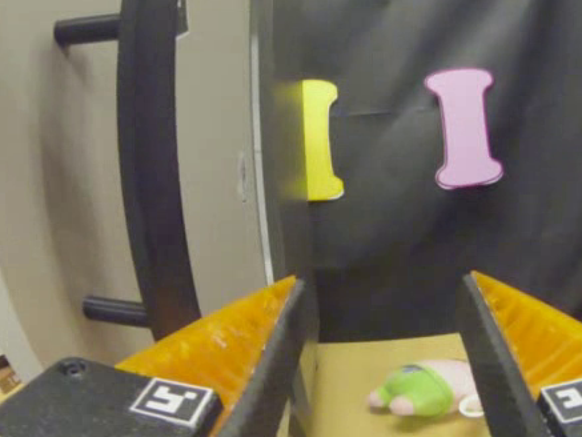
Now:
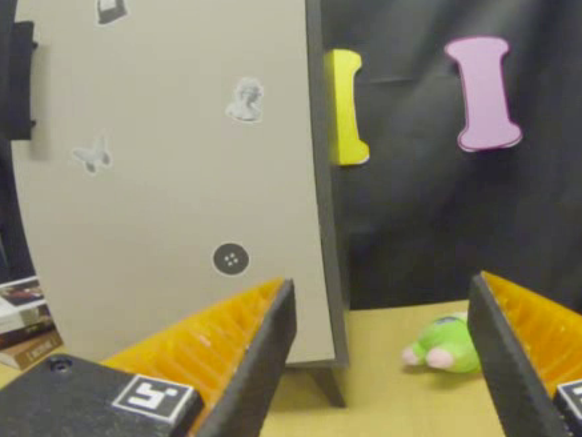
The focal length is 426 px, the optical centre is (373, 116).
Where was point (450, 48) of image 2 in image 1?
[431, 81]
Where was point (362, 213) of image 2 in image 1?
[332, 250]
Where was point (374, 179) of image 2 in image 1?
[347, 215]
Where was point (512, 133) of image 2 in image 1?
[492, 170]
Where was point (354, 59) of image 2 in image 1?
[330, 90]
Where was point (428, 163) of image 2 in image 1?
[404, 200]
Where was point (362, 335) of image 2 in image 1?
[331, 371]
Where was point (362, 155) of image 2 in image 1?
[336, 191]
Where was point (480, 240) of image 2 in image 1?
[456, 275]
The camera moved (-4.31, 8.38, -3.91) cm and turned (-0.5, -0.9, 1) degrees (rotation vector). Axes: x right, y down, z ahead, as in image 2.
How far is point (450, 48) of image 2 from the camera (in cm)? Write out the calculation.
Same point in image 1: (431, 81)
Lens distortion: too large to triangulate
Depth by eye ~ 107.9 cm
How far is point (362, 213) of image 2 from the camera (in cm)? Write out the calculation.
Same point in image 1: (332, 250)
Lens distortion: too large to triangulate
Depth by eye ~ 107.7 cm
